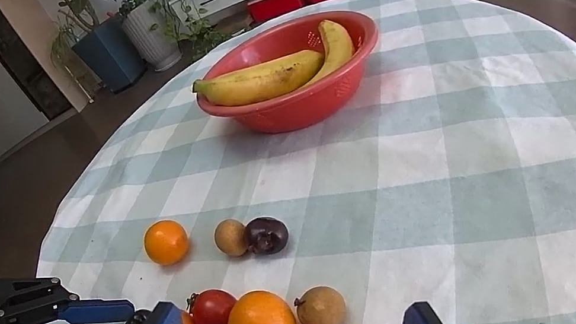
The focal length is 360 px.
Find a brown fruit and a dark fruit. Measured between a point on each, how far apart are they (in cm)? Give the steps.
Brown fruit: pixel (320, 307), depth ≈ 18.9 cm
Dark fruit: pixel (267, 235), depth ≈ 24.5 cm
Gap in the image plane ≈ 4.7 cm
Depth gap = 24.5 − 18.9 = 5.6 cm
Straight-line distance = √(gap in the image plane² + depth gap²) = √(4.7² + 5.6²) = 7.3 cm
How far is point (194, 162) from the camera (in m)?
0.383
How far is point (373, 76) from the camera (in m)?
0.354
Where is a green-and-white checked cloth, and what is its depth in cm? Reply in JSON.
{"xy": [488, 178], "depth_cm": 22.0}
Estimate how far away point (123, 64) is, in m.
2.309
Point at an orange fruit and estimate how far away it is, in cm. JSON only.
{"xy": [261, 323], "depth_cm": 18.9}
